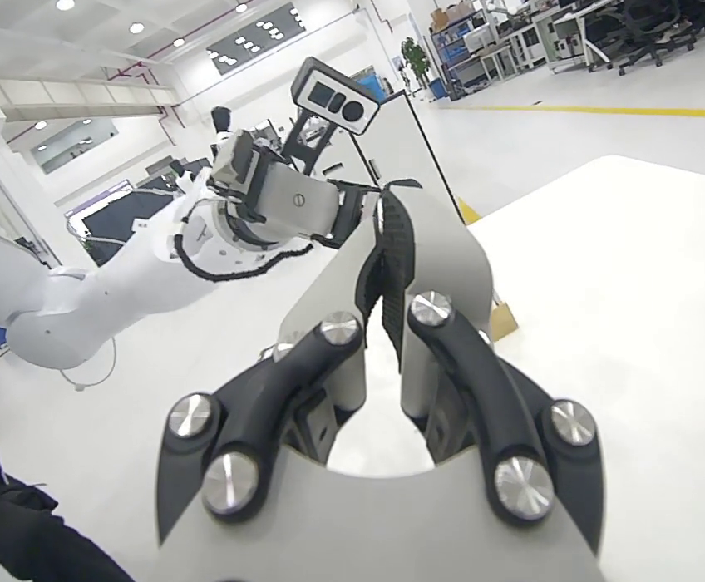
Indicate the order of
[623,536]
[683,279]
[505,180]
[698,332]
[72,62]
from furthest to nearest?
[72,62] > [505,180] > [683,279] > [698,332] > [623,536]

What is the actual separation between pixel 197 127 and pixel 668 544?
655.9 cm

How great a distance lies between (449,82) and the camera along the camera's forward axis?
18.393ft

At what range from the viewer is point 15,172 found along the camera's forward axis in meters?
4.253

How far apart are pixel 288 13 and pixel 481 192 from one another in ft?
15.847

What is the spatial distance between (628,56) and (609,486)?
5.141 m

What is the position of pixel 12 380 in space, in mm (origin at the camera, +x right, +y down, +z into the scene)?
(-3765, 1019, 4529)

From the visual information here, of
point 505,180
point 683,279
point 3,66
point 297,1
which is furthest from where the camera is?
point 297,1

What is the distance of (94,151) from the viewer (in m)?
5.413

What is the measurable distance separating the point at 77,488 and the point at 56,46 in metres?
5.094

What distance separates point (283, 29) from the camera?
550.0 cm

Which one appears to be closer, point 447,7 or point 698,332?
point 698,332

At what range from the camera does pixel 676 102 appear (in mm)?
2357

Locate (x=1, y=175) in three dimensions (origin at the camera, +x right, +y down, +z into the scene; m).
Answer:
(-3.880, -1.228, 4.147)

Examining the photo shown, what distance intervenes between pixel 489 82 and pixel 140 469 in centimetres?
658.3

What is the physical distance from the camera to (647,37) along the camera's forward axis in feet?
11.385

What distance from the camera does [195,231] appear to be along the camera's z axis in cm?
30.4

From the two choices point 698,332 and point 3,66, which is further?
point 3,66

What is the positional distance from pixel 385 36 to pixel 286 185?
262.15 inches

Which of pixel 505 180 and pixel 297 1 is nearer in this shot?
pixel 505 180

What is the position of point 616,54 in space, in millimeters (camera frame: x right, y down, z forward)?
(3125, -2714, 4016)

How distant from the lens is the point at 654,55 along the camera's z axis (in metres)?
3.305

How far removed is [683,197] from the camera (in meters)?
0.416
